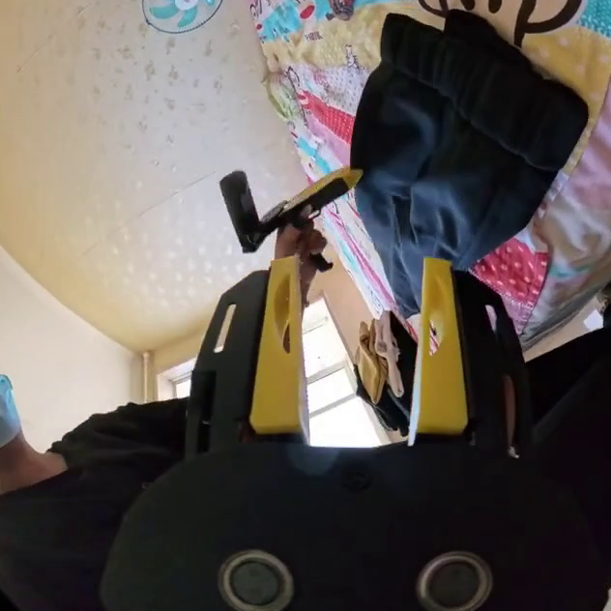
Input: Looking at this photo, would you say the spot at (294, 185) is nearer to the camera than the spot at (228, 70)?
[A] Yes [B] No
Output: B
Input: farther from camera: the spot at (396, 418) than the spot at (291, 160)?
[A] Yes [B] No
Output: B
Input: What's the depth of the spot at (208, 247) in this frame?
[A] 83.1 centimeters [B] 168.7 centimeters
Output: B
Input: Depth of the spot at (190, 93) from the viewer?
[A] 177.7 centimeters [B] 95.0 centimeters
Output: B
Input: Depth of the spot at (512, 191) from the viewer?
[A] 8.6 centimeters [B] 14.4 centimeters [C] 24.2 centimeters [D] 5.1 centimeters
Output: B
